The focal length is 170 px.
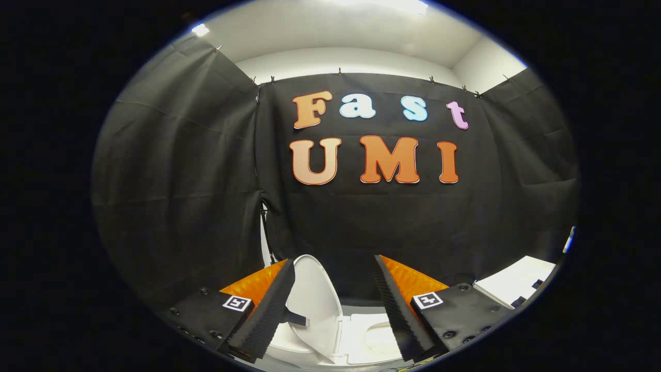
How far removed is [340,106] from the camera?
1.072 metres

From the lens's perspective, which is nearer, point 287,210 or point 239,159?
point 239,159

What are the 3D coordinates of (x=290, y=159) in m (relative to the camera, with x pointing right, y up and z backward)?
(-0.318, 0.265, -1.134)

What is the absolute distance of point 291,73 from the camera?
44.34 inches

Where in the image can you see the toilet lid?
(315, 294)

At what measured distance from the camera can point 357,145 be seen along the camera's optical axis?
105.7cm

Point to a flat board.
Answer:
(516, 287)

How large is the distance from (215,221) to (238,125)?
0.766 metres

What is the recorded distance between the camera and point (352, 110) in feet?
3.488

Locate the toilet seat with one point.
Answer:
(369,336)

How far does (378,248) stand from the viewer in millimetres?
1070

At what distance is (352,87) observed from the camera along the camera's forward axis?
1066 mm

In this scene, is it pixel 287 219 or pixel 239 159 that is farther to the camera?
pixel 287 219

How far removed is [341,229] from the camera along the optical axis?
1.096m

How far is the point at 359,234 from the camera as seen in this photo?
3.546 ft

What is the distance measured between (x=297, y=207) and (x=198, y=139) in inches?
32.70

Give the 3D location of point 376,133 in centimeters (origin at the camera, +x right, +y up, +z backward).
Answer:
(26.9, 45.5, -104.8)

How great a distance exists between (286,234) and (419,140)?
1245 mm

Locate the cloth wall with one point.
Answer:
(170, 206)

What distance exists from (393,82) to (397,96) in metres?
0.196
